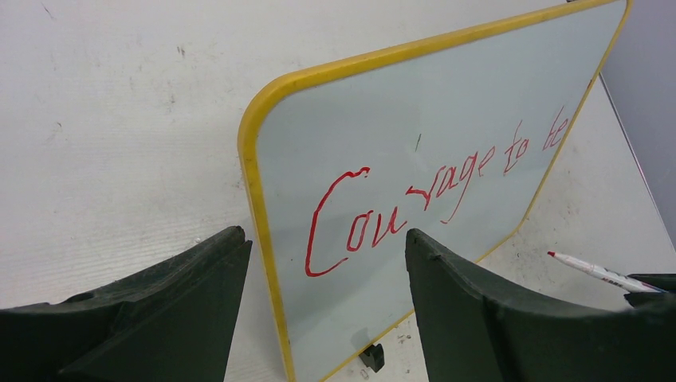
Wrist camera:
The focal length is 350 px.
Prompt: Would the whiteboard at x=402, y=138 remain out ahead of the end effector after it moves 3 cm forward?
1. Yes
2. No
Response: 1

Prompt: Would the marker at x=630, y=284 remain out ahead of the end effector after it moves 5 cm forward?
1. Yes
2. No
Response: 2

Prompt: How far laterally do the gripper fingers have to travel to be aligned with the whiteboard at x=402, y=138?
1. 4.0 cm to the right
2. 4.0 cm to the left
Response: 1

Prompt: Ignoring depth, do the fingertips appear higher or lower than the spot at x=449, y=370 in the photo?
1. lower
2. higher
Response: 2

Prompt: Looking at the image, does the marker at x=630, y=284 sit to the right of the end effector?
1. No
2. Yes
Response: 2

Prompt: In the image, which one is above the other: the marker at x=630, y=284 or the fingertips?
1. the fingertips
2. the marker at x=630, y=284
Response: 1

